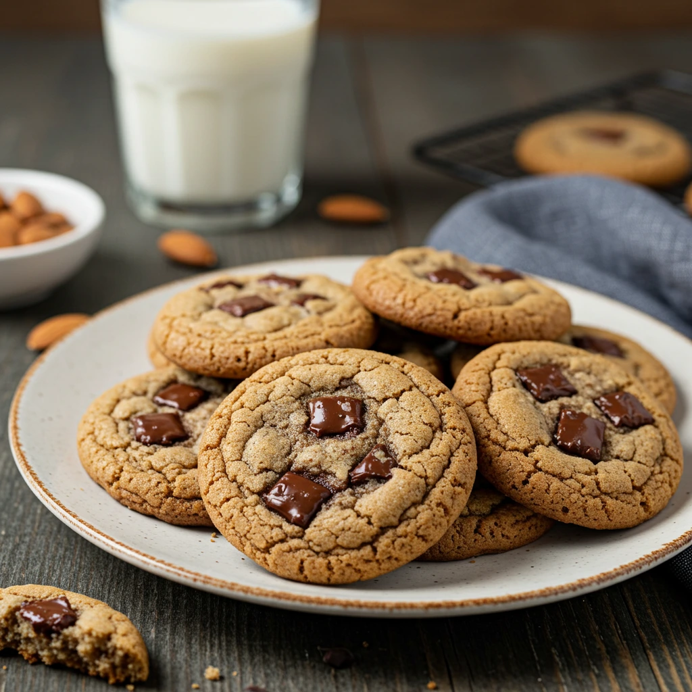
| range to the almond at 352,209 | 17.7 inches. |
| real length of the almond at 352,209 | 0.9 inches. |
